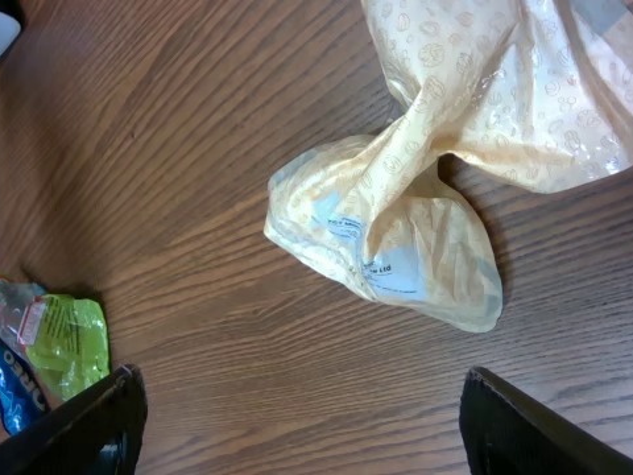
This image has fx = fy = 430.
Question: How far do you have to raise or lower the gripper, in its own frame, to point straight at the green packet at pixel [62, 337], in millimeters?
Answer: In the end effector's frame, the vertical correction needed to align with the green packet at pixel [62, 337] is 191 mm down.

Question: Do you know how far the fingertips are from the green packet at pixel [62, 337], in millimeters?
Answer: roughly 400 mm

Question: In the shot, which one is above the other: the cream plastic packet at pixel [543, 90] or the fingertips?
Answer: The cream plastic packet at pixel [543, 90] appears above the fingertips in the shot.

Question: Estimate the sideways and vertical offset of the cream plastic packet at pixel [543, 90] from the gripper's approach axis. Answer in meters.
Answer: The gripper should go 0.090 m to the right and 0.055 m up.

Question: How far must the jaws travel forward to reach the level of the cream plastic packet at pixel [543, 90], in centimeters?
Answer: 9.5 cm more.

